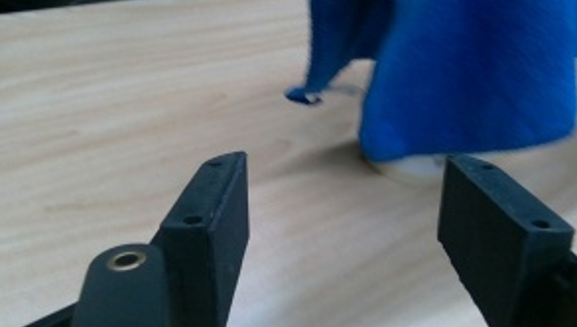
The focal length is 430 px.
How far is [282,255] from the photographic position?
215mm

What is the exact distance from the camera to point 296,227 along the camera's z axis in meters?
0.23

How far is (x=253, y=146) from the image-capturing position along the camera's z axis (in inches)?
10.72

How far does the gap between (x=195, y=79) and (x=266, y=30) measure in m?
0.10

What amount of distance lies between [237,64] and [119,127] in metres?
0.11

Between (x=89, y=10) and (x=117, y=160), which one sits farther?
(x=89, y=10)

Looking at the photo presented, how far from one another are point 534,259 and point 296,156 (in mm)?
203

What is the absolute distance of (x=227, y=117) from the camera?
291mm

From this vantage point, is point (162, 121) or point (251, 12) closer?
point (162, 121)

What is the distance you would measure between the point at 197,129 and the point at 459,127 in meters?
0.16

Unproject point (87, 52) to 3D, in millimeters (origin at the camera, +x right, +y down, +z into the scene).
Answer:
(-156, -86, 336)

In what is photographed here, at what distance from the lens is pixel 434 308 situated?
7.84 inches

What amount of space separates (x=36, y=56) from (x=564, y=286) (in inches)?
14.33

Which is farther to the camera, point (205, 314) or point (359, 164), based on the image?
point (359, 164)

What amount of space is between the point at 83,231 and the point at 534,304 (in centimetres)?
20.5

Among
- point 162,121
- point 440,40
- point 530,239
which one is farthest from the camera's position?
point 162,121

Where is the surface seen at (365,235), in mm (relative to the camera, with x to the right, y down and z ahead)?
(41, 39, 228)

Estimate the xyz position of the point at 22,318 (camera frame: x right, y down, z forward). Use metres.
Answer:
(-0.112, 0.065, 0.183)

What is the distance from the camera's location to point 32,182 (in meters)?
0.24

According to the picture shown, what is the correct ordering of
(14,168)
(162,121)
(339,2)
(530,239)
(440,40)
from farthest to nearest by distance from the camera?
(162,121), (14,168), (440,40), (339,2), (530,239)

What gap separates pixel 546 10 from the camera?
0.17 m

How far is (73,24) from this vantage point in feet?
1.20

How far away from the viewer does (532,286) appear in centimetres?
7.1
